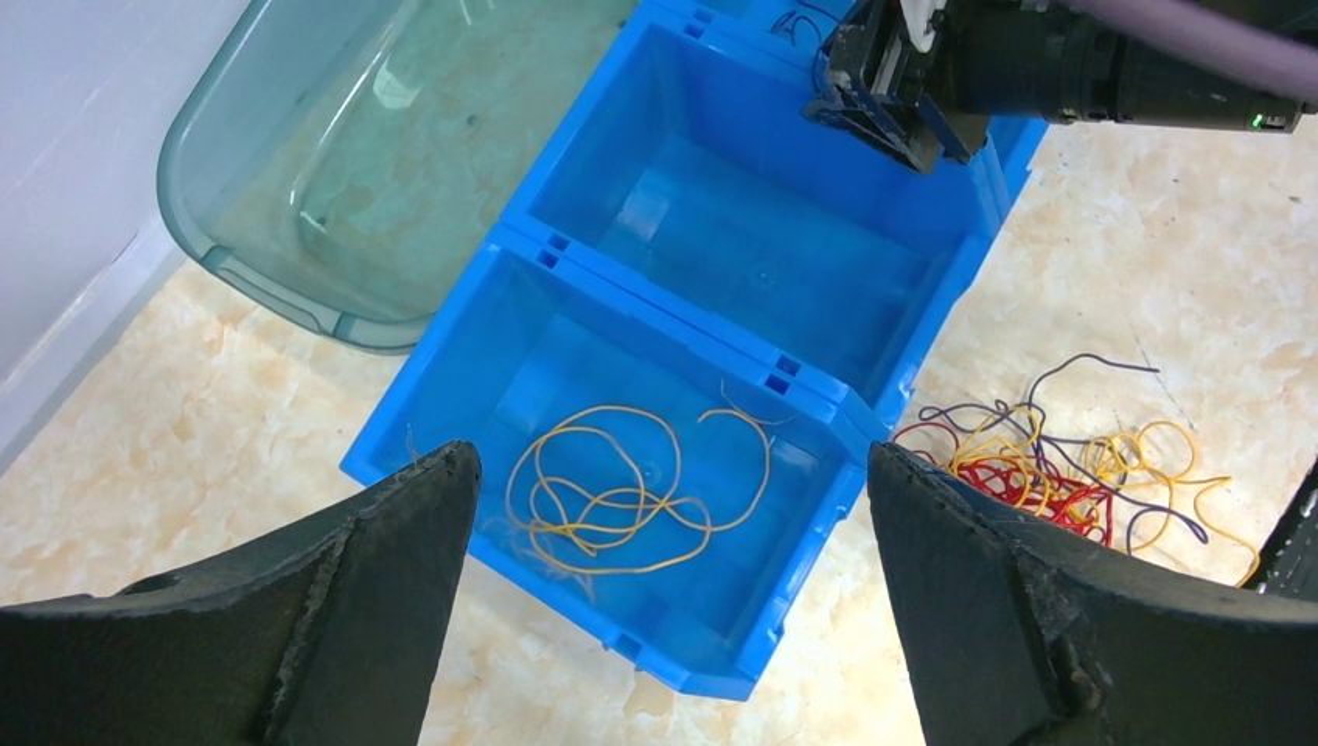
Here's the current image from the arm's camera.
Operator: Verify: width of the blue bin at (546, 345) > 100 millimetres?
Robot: Yes.
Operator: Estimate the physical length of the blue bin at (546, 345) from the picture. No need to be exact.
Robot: 24 centimetres.
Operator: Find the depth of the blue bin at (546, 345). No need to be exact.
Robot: 45 centimetres.
